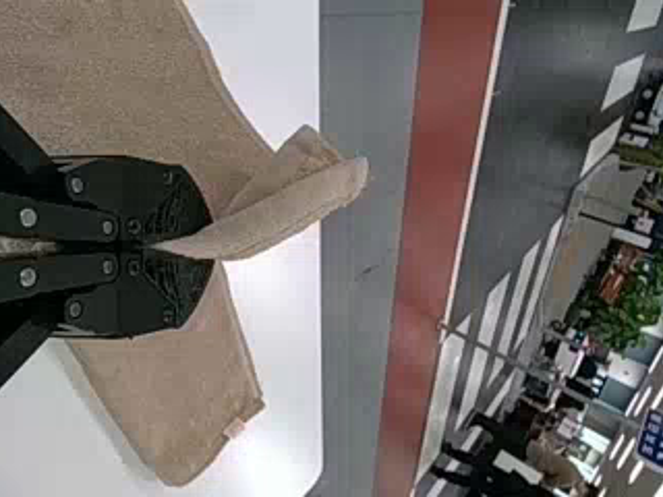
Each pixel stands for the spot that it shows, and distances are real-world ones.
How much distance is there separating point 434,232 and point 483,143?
0.719 metres

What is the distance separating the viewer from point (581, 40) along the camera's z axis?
3.847m

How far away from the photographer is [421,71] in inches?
83.74

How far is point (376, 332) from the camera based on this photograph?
111.57 inches

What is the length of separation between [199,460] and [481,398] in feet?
20.103

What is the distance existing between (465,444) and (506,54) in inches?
215.04

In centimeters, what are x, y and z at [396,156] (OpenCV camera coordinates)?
(33.1, -46.4, 223.9)

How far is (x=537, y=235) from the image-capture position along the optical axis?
5.170 meters

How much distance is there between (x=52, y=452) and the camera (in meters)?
0.447

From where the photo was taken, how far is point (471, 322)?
4364 mm

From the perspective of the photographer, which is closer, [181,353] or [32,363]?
[32,363]

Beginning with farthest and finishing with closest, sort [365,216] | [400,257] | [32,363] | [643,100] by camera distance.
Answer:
[643,100] → [400,257] → [365,216] → [32,363]

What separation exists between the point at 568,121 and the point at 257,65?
4933 mm

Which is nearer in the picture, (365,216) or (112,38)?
(112,38)

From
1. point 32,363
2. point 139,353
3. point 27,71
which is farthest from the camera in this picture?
point 139,353

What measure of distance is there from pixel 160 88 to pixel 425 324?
3264 millimetres

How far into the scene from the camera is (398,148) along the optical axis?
7.291 ft

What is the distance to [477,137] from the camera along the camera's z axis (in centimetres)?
289.5

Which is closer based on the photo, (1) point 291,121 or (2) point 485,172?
(1) point 291,121

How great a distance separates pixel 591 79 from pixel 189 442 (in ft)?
17.652

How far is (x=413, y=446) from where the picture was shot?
4426 mm

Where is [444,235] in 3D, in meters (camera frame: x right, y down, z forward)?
(0.789, -0.094, 3.077)

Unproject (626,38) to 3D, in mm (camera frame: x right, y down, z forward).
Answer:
(3555, -2537, 5106)
